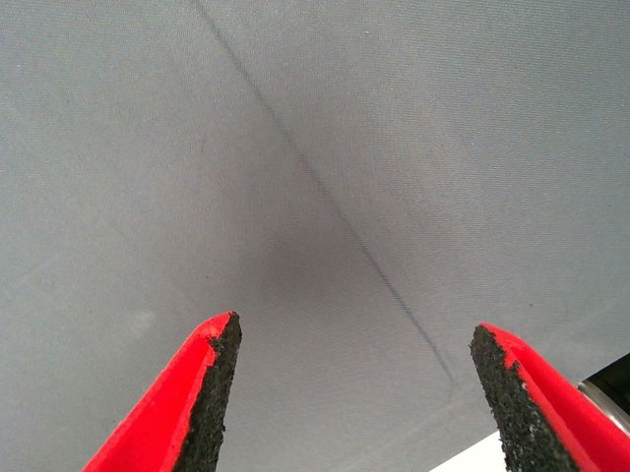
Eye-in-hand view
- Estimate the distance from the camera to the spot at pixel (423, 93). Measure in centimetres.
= 19.3
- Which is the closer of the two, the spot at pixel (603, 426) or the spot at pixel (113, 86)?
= spot at pixel (603, 426)
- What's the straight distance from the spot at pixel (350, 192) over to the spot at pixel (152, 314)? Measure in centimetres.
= 12.8
